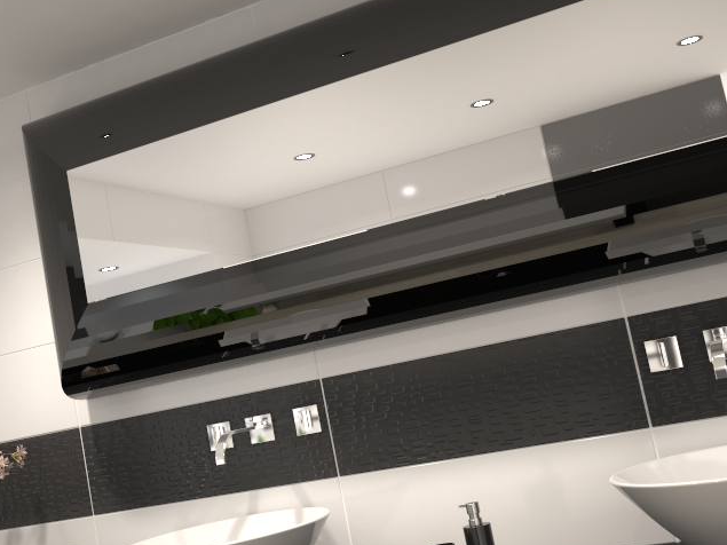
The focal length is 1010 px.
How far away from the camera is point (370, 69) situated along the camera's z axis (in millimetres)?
2570

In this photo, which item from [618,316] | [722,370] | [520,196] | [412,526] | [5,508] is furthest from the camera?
[5,508]

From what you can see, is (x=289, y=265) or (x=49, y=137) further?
(x=49, y=137)

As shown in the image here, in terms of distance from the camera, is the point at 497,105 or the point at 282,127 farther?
the point at 282,127

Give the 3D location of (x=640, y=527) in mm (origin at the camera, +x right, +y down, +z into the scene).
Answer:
(681, 627, 2529)

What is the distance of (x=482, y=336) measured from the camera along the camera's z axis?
2698 millimetres

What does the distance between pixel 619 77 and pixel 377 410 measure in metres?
1.10

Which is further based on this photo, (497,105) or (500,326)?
(500,326)

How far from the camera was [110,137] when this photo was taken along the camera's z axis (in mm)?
2870

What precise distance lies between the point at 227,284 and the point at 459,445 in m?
0.75

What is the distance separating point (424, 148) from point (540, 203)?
0.32 m

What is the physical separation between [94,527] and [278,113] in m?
1.45

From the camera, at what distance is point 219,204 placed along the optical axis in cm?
272

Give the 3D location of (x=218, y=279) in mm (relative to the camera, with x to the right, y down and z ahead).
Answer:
(-391, 20, 2716)

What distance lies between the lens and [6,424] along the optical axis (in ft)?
10.8

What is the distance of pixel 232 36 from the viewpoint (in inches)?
119

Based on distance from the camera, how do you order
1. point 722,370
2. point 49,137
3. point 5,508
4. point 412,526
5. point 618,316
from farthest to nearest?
point 5,508 > point 49,137 > point 412,526 > point 618,316 > point 722,370

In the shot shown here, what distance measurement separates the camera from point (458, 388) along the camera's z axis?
272cm

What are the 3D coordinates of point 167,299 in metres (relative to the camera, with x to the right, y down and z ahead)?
(-0.54, 0.07, 2.78)

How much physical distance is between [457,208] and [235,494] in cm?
112

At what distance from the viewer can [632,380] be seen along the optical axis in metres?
2.55

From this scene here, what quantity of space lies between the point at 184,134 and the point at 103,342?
64cm

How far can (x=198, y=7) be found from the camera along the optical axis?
294 centimetres
